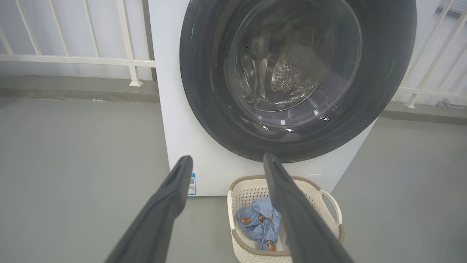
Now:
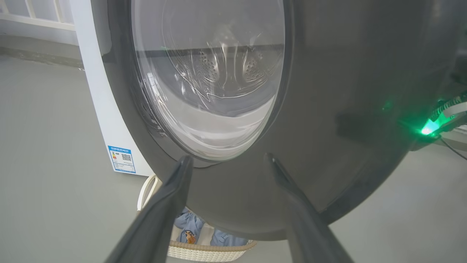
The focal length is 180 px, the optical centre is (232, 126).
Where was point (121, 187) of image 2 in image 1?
[185, 211]
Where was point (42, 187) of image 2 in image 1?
[108, 226]
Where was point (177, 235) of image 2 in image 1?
[257, 245]
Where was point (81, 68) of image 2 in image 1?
[96, 99]
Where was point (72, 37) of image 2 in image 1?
[76, 69]
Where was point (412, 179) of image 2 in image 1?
[427, 158]
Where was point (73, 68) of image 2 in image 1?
[88, 99]
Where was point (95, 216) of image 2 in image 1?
[172, 244]
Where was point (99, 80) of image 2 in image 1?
[173, 113]
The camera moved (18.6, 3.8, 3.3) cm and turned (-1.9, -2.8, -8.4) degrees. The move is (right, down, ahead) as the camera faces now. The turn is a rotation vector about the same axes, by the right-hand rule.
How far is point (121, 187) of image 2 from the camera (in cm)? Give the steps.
In image 1: (185, 211)
Lens distortion: small
With the camera's turn undone = (185, 211) rotated by (1.9, 2.8, 8.4) degrees = (184, 196)
Shift in x = 184 − 121 = 63 px
Pixels from centre = 184 − 232 = -48 px
Depth = (focal length × move right − pixels from centre × move ahead) ÷ shift = (180 × 18.6 − (-48) × 3.3) ÷ 63 = (3348 − (-158.4)) ÷ 63 = 3506.4 ÷ 63 = 55.7 cm
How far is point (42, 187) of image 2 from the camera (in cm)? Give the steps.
In image 1: (108, 226)
Lens distortion: too large to triangulate
Estimated depth ≈ 49.6 cm
